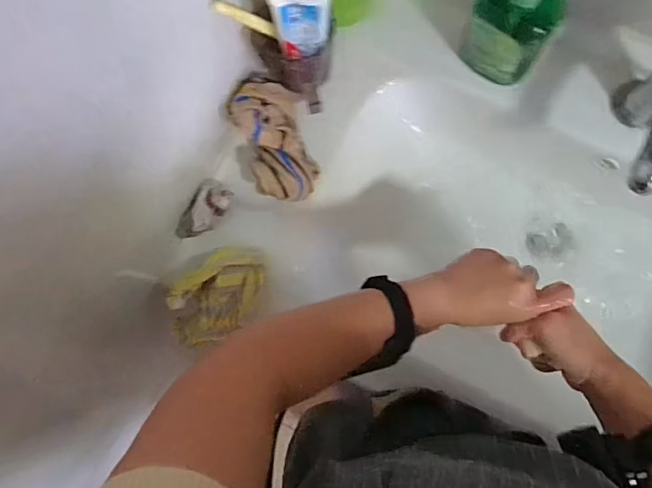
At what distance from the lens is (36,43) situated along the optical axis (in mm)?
280

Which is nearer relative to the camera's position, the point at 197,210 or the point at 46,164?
the point at 46,164

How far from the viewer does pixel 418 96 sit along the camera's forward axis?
2.021ft

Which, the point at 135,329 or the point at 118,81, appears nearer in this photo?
the point at 118,81

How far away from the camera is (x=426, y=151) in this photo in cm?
64.4

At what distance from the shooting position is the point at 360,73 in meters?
0.591

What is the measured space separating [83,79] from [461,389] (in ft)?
1.523

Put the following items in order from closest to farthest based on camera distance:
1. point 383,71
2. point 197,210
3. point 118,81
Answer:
point 118,81
point 197,210
point 383,71

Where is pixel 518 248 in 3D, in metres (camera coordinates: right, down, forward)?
(0.261, 0.007, 0.664)

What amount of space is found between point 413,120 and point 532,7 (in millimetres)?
204

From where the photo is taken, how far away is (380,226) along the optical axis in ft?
2.120

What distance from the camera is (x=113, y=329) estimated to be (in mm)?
529

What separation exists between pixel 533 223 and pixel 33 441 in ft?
2.062

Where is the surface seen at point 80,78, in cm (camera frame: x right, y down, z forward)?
(-16.0, -10.8, 31.8)

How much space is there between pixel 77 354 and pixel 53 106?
279 mm

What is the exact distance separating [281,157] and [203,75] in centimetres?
11.4

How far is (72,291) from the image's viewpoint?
436mm

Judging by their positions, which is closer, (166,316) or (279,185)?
(279,185)

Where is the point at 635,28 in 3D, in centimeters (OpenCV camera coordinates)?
(32.0, -22.3, 50.5)

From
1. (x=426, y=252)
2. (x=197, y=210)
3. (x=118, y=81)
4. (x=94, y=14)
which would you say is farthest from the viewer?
(x=426, y=252)

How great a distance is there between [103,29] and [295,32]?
0.652 ft

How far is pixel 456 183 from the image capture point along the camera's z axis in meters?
0.657

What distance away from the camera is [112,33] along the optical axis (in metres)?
0.327
